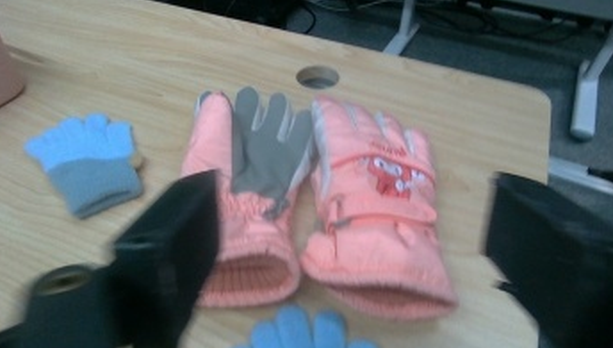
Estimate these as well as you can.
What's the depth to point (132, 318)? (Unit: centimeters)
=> Point (132, 318) sits about 6.6 centimeters away.
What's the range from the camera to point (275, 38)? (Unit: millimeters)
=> Maybe 512 millimeters.
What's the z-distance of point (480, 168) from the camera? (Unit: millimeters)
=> 346 millimeters or so.
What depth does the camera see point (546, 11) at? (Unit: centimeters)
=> It's roughly 182.9 centimeters from the lens.
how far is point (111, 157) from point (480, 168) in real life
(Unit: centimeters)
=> My estimate is 32.9 centimeters.
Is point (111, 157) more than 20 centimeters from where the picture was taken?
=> Yes.
